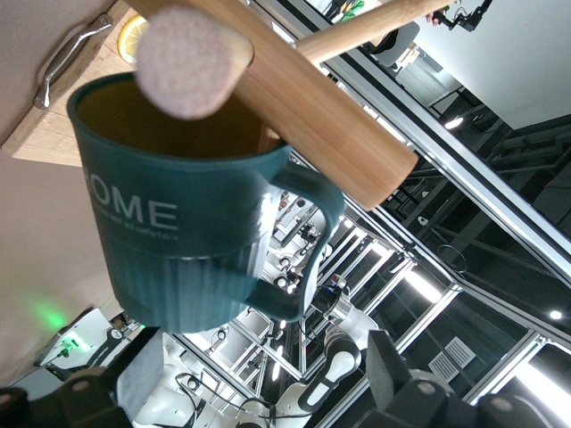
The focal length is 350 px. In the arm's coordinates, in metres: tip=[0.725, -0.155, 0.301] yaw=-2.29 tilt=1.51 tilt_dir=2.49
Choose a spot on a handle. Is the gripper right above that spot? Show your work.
Handle: at (280, 305)
Where the gripper would land: (230, 318)
Error right in the image ≈ 0.021 m
Error up in the image ≈ 0.004 m
Image right, in the arm's axes = (cos(yaw), sin(yaw)) = (cos(-2.29), sin(-2.29)) = (-0.659, -0.752)
Image up, in the arm's axes = (-sin(yaw), cos(yaw)) = (0.752, -0.659)
Move = error right * image right + error up * image up = 0.021 * (-0.659, -0.752) + 0.004 * (0.752, -0.659) = (-0.011, -0.018) m
New position = tip + move = (0.725, -0.155) + (-0.011, -0.018) = (0.714, -0.173) m
Distance to move = sqrt((-0.011)^2 + (-0.018)^2) = 0.021 m
Lined up (within 0.02 m)? 0.021 >= 0.02, so no
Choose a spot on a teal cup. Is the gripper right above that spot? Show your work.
Teal cup: at (185, 192)
Where the gripper would land: (230, 318)
Error right in the image ≈ 0.040 m, after correcting for the viewing angle (in raw pixels, the point is left of the landing spot)
Error up in the image ≈ 0.054 m
Image right, in the arm's axes = (cos(yaw), sin(yaw)) = (cos(-2.29), sin(-2.29)) = (-0.659, -0.752)
Image up, in the arm's axes = (-sin(yaw), cos(yaw)) = (0.752, -0.659)
Move = error right * image right + error up * image up = 0.040 * (-0.659, -0.752) + 0.054 * (0.752, -0.659) = (0.014, -0.066) m
New position = tip + move = (0.725, -0.155) + (0.014, -0.066) = (0.739, -0.221) m
Distance to move = sqrt(0.014^2 + (-0.066)^2) = 0.067 m
Lined up (within 0.02 m)? 0.067 >= 0.02, so no
